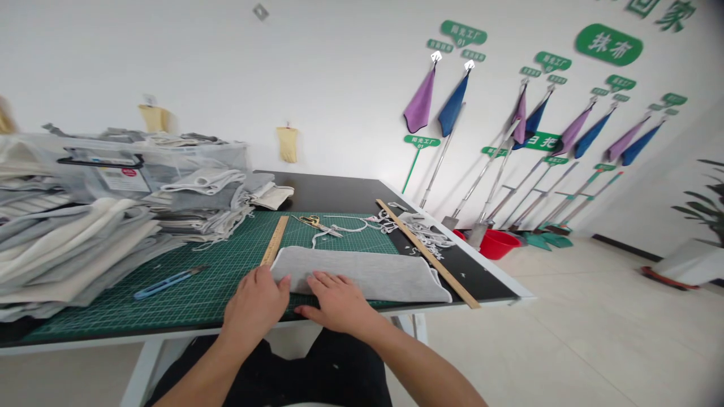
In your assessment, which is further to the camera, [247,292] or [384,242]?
[384,242]

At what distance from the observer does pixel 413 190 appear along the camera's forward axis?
64.32 inches

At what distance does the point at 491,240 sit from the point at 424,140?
59.85 inches

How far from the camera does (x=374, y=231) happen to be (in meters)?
0.623

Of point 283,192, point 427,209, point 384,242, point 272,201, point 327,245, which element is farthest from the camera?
point 427,209

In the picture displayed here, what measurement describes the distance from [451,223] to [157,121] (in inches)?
95.51

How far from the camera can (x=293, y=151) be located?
1.267 meters

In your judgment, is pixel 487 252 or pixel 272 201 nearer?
pixel 272 201

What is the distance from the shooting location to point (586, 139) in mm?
1675

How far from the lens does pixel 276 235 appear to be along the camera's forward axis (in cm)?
53.0

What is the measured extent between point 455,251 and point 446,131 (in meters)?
1.284

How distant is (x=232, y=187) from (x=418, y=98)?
134.1 centimetres

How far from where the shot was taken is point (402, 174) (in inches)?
60.70

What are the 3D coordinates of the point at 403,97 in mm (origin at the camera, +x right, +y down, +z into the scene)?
(307, -941, 1173)

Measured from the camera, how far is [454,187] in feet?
5.413

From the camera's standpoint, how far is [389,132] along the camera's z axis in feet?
4.370

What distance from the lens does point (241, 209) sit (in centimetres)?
64.6

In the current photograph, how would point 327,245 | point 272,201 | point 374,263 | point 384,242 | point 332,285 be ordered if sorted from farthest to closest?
point 272,201 > point 384,242 > point 327,245 > point 374,263 > point 332,285

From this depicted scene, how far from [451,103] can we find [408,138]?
0.401 m

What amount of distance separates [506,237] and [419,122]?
5.875 feet

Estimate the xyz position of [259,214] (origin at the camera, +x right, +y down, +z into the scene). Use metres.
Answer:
(-0.371, 0.062, 0.653)

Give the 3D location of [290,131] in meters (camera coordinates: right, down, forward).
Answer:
(-0.471, -0.650, 1.213)

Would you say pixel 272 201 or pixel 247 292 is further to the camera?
pixel 272 201
